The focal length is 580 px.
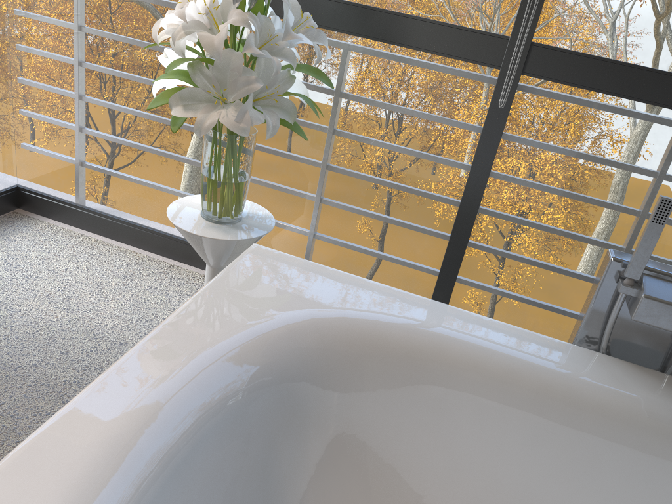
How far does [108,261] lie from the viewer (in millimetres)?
2246

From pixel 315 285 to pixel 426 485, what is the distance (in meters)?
0.50

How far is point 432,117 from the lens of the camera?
511 centimetres

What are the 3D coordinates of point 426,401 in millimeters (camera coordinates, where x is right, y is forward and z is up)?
(196, 1253, -335)

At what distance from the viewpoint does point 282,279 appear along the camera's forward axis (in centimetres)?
135

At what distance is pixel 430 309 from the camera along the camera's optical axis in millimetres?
1359

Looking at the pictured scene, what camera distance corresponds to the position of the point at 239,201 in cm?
160

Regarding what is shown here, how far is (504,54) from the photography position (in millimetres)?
1683

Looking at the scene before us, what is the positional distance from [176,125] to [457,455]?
3.26ft

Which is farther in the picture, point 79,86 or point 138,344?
point 79,86

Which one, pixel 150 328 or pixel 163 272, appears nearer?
pixel 150 328

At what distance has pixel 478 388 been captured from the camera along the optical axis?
1.23 metres

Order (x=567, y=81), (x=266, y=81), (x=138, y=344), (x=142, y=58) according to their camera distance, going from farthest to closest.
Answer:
1. (x=142, y=58)
2. (x=567, y=81)
3. (x=266, y=81)
4. (x=138, y=344)

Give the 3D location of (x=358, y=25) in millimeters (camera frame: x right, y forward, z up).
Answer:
(70, 1794, 679)

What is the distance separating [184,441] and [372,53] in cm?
476

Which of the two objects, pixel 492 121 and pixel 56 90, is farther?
pixel 56 90

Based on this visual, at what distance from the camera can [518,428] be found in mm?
1221

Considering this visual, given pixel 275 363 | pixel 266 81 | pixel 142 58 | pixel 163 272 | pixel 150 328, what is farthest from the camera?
pixel 142 58

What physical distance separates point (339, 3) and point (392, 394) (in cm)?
120

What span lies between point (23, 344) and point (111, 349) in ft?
0.82

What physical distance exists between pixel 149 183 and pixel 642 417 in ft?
19.3

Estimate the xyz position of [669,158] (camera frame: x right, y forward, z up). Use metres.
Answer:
(2.52, 4.41, 0.66)

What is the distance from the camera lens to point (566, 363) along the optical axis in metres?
1.26
